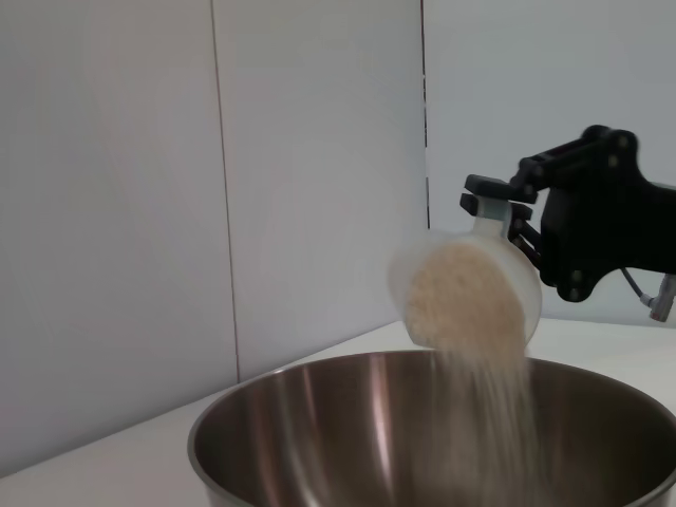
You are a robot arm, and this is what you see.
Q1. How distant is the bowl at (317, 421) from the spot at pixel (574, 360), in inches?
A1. About 15.0 inches.

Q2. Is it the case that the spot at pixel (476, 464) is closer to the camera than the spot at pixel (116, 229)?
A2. Yes.

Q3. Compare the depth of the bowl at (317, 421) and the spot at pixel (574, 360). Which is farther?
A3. The spot at pixel (574, 360).

